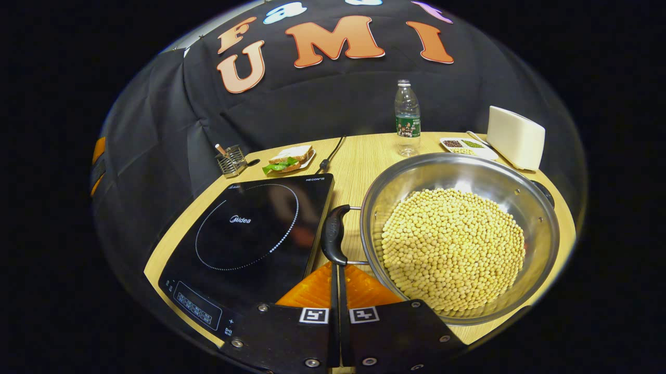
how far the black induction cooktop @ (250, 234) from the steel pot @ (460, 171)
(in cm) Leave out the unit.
32.9
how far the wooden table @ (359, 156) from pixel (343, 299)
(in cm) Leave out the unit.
40.9
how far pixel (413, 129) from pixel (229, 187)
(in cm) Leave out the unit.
44.2
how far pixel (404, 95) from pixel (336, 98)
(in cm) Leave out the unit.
34.1
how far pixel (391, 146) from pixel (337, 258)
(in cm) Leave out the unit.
43.5
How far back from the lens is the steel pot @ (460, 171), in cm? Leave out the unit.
20.9
